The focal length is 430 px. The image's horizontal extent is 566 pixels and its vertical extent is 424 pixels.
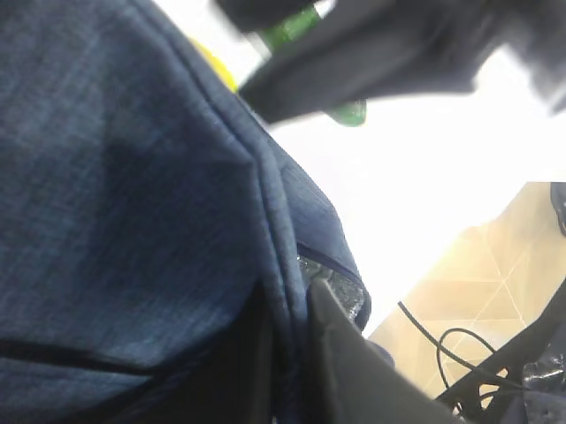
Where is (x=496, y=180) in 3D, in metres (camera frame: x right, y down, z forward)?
(0.216, -0.017, 0.444)

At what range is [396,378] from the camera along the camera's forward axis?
7.4cm

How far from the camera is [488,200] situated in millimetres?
441

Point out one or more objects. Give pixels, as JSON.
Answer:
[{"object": "fabric", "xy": [133, 177]}]

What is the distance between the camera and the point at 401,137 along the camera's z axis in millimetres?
377

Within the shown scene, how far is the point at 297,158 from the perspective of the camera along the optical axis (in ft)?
1.081

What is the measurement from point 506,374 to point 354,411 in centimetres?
53.6

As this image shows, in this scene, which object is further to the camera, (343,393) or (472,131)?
(472,131)

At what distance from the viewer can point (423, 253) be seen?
402mm

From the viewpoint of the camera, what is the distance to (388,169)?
1.225ft

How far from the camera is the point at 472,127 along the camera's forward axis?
1.376 ft

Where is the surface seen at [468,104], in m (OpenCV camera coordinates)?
(0.175, -0.088, 0.414)

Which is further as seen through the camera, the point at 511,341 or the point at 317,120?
the point at 511,341

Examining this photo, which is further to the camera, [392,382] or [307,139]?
[307,139]

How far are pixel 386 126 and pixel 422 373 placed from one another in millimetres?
1377

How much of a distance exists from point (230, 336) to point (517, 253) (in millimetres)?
1898

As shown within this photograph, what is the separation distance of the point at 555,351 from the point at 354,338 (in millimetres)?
503

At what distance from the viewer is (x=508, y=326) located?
1728 mm
